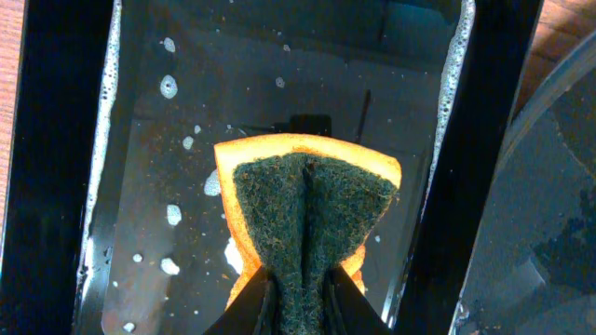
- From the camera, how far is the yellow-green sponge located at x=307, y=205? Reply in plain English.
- Estimated at 9.1 cm.
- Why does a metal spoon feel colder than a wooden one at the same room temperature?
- Metal conducts heat away from your hand faster than wood does.
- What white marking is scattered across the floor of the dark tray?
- Small patches of foam or bubbles
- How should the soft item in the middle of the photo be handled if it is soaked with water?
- Squeeze it gently over the tray so the water doesn't drip elsewhere.
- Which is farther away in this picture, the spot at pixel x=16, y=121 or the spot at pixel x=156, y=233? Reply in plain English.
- The spot at pixel x=156, y=233 is the farther one.
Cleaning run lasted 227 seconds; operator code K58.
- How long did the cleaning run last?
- 227 seconds
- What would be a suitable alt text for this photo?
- A yellow-orange and dark green sponge over a dark tray with patches of white foam.
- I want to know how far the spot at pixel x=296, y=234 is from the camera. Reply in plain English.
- Approximately 8.5 cm.
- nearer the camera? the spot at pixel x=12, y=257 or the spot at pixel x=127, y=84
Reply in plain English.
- The spot at pixel x=12, y=257 is nearer the lens.
